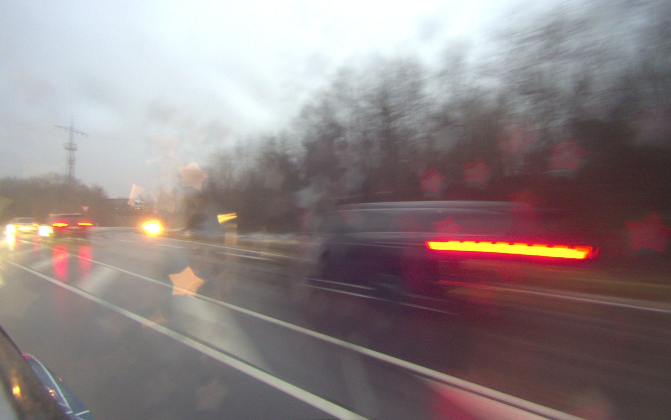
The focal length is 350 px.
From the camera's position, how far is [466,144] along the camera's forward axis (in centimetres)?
1491

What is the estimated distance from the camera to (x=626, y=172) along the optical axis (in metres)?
11.8

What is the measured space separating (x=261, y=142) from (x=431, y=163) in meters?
15.1

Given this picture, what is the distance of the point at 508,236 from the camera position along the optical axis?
403 centimetres

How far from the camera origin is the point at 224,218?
3000cm

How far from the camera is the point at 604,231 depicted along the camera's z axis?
340cm

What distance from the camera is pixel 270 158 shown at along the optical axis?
991 inches

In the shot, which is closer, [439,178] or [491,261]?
[491,261]

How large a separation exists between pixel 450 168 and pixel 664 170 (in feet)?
22.9

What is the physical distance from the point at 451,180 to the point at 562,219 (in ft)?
36.2

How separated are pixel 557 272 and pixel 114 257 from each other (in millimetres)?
13615

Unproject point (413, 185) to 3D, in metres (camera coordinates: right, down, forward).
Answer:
(3.66, -0.99, 15.25)

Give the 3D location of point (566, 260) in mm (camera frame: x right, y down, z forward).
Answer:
(2438, 517, 3604)

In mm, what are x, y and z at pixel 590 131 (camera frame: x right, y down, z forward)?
(9519, -2744, 12757)

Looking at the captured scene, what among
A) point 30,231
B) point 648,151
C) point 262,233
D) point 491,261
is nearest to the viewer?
point 491,261

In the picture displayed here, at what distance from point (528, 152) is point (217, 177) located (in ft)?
83.3

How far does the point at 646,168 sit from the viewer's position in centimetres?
1212

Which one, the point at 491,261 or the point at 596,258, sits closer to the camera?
the point at 596,258

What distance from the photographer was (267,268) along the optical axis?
78.3ft

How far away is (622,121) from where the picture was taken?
12113 mm

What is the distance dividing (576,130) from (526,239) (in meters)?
11.0

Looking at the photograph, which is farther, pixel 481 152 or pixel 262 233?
pixel 262 233

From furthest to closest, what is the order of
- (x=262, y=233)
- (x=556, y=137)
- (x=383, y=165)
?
(x=262, y=233) > (x=383, y=165) > (x=556, y=137)
